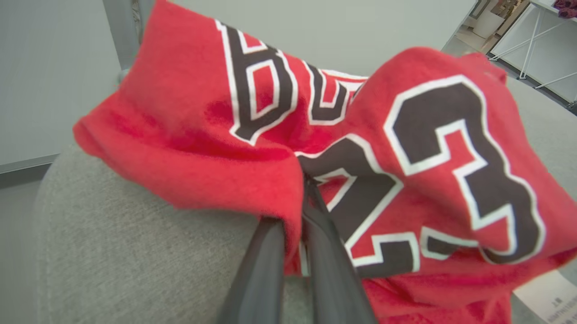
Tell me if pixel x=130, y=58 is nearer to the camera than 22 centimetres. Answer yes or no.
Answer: no
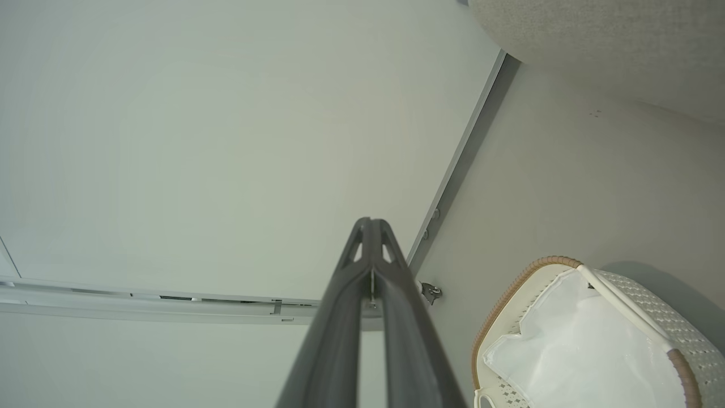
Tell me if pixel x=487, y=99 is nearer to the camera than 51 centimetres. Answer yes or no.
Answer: no
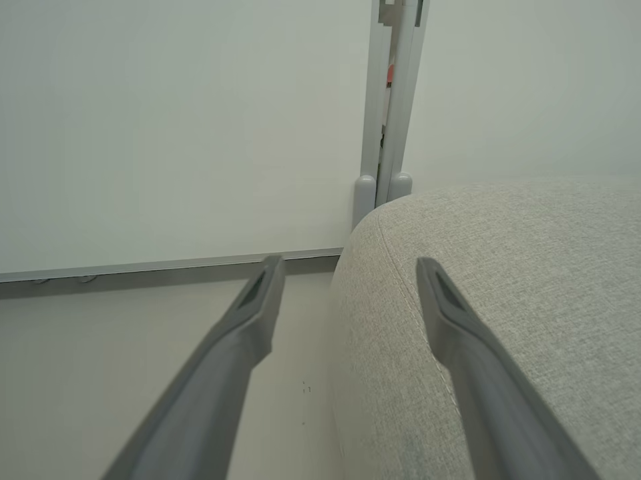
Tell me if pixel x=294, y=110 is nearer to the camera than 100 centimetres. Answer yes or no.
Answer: yes
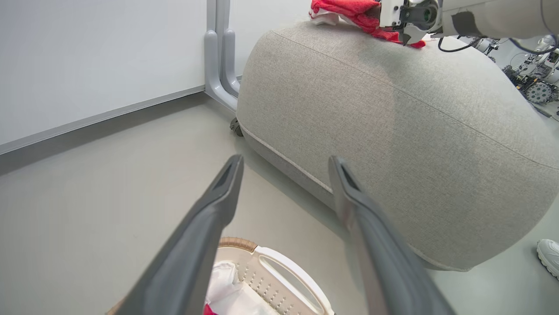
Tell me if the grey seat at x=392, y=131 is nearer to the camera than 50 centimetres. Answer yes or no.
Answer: yes
